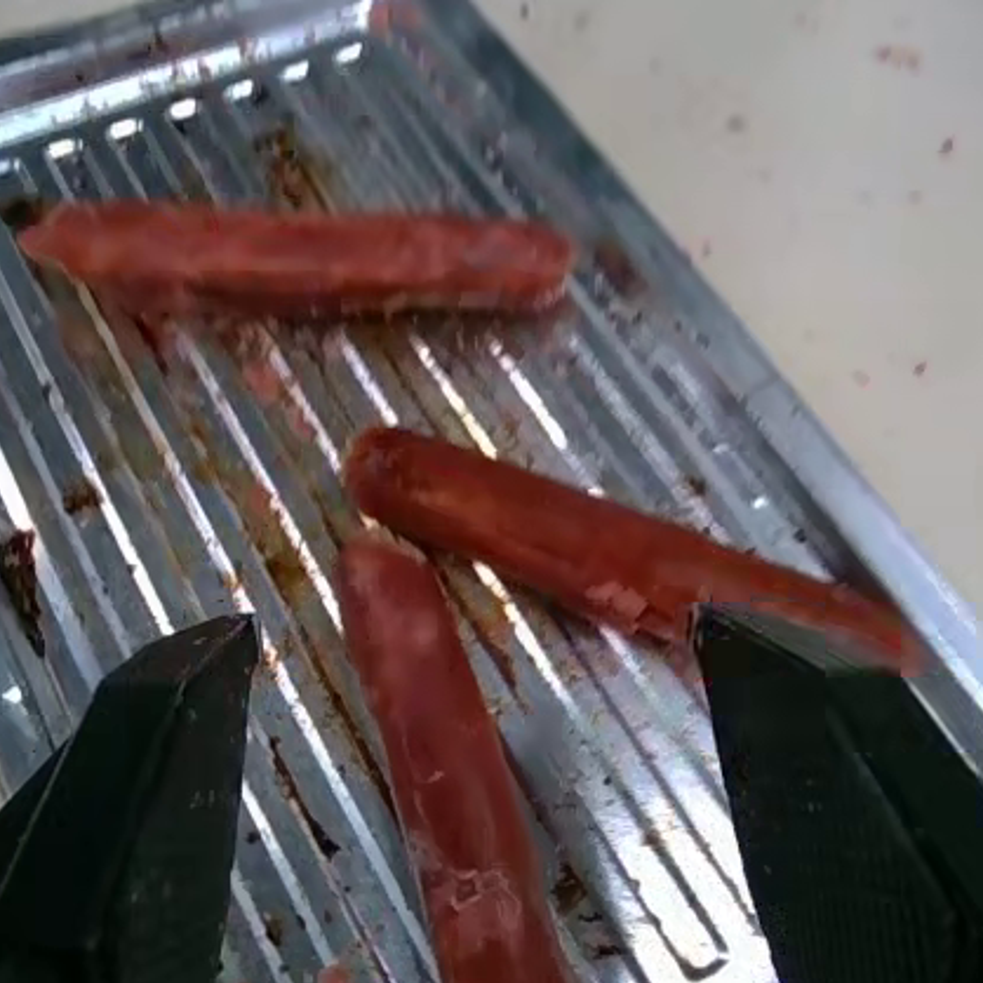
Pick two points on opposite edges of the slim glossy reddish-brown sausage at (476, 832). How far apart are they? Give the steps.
Real size ≈ 1.7 cm
Opposite edges: (409, 851), (523, 820)
Size in the image = √((523 − 409)² + (851 − 820)²) = 118 px
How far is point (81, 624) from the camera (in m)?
0.145
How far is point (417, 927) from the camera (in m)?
0.133
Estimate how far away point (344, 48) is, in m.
0.197
